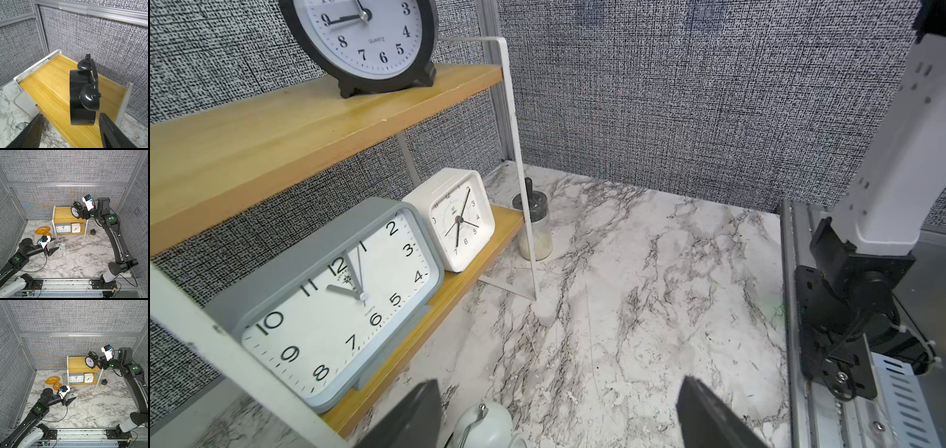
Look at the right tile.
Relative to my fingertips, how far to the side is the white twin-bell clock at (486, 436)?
Close to 53 mm to the left.
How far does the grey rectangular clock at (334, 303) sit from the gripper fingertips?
About 219 mm.
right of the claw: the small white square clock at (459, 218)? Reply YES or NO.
NO.
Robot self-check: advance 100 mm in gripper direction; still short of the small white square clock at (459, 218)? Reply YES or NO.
YES.
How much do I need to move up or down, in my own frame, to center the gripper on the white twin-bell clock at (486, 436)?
A correction of 160 mm down.
